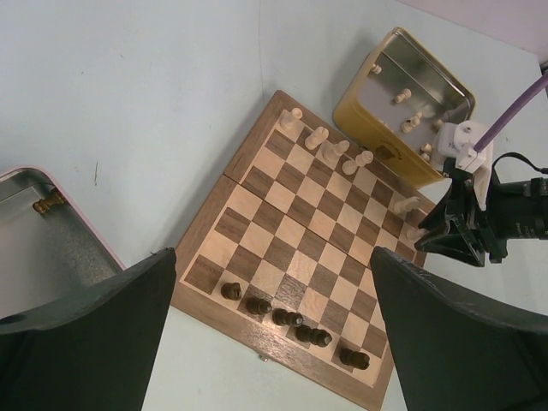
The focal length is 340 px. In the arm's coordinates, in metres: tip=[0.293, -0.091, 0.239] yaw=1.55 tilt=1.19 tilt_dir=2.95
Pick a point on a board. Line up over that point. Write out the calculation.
Board: at (288, 227)
Where the gripper would land: (198, 277)
Gap right in the image ≈ 0.097 m
Gap up in the image ≈ 0.058 m
Image right, in the arm's axes = (cos(yaw), sin(yaw)) = (cos(1.55), sin(1.55)) = (0.021, 1.000)
Image up, in the arm's axes = (-sin(yaw), cos(yaw)) = (-1.000, 0.021)
Move = gap right × image right + gap up × image up = 0.097 × (0.021, 1.000) + 0.058 × (-1.000, 0.021) = (-0.056, 0.098) m
Goal = tip + move = (0.293, -0.091) + (-0.056, 0.098) = (0.237, 0.007) m
Length of the move = √((-0.056)² + 0.098²) = 0.113 m
Already lined up (within 0.02 m)? 0.113 ≥ 0.02, so no
